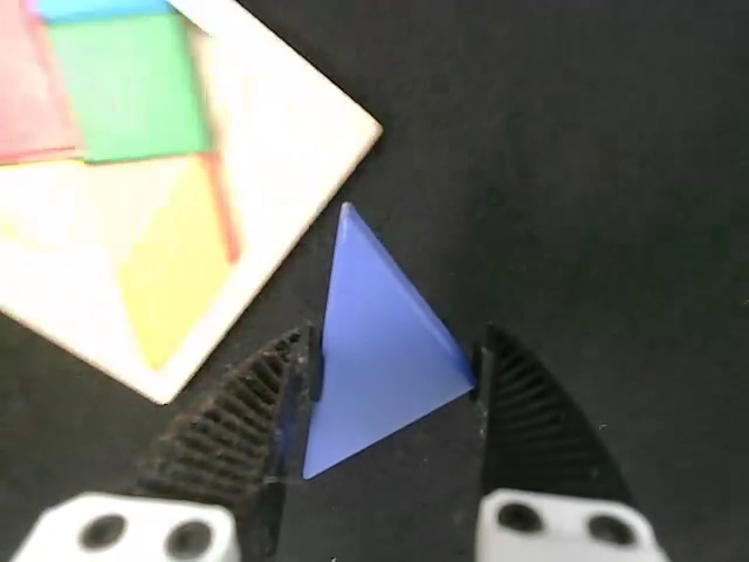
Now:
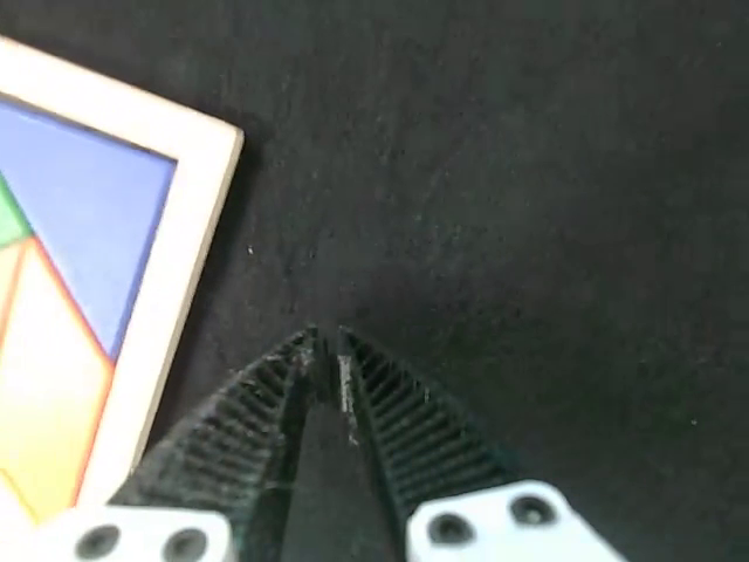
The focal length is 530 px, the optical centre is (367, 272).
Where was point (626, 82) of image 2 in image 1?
[646, 179]
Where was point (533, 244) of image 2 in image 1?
[538, 270]
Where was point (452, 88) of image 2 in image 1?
[523, 144]
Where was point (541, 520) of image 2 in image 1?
on the gripper
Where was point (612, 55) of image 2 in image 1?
[644, 157]
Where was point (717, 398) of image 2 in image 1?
[621, 407]
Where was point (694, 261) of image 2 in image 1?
[641, 314]
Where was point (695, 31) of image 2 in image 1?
[708, 158]
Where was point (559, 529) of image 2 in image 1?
on the gripper
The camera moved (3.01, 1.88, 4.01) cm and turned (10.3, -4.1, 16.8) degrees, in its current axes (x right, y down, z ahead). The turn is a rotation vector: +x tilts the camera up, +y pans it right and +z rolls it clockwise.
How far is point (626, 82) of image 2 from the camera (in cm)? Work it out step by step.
Match in image 1: (646, 179)
Lens distortion: small
Corrected for the turn = (646, 179) rotated by (-10.3, 4.1, -16.8) degrees = (661, 190)
Disparity in y = 190 − 82 = 108 px
Pixels from centre = 190 − 272 = -82 px
Depth = (focal length × move down − pixels from centre × move ahead) ÷ disparity = (530 × 1.88 − (-82) × 4.01) ÷ 108 = (996.4 − (-328.82)) ÷ 108 = 1325.22 ÷ 108 = 12.3 cm
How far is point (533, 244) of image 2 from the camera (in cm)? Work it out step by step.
Match in image 1: (538, 270)
Lens distortion: small
Corrected for the turn = (538, 270) rotated by (-10.3, 4.1, -16.8) degrees = (588, 309)
Disparity in y = 309 − 244 = 65 px
Pixels from centre = 309 − 272 = 37 px
Depth = (focal length × move down − pixels from centre × move ahead) ÷ disparity = (530 × 1.88 − 37 × 4.01) ÷ 65 = (996.4 − 148.37) ÷ 65 = 848.03 ÷ 65 = 13.0 cm
